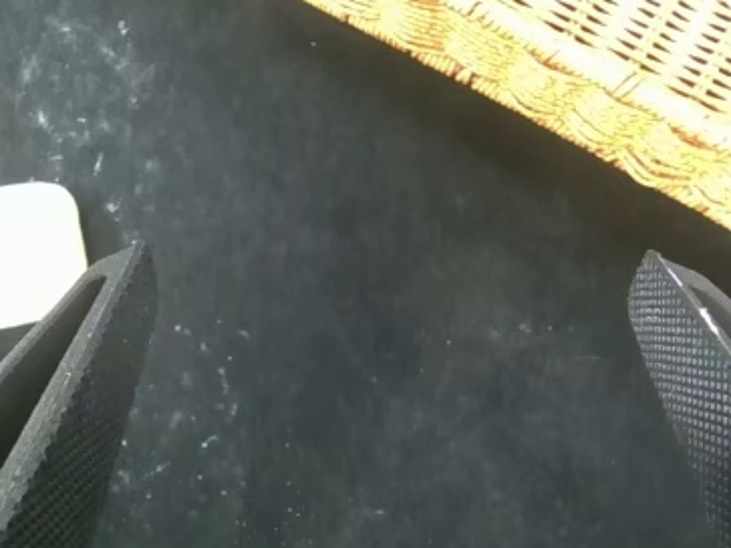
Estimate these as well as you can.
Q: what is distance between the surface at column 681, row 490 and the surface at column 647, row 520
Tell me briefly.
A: Roughly 1.8 cm.
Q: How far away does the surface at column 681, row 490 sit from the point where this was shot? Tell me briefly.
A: About 25.7 cm.
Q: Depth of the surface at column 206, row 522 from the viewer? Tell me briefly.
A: The camera is 27.9 cm from the surface at column 206, row 522.
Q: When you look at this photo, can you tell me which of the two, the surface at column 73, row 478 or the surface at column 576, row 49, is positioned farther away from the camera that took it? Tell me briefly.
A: It would be the surface at column 576, row 49.
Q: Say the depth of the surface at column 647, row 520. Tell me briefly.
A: Roughly 25.7 cm.
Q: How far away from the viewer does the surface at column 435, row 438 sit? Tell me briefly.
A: The surface at column 435, row 438 sits about 27.2 cm away.
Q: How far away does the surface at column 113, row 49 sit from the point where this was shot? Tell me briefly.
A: Depth: 31.3 cm.
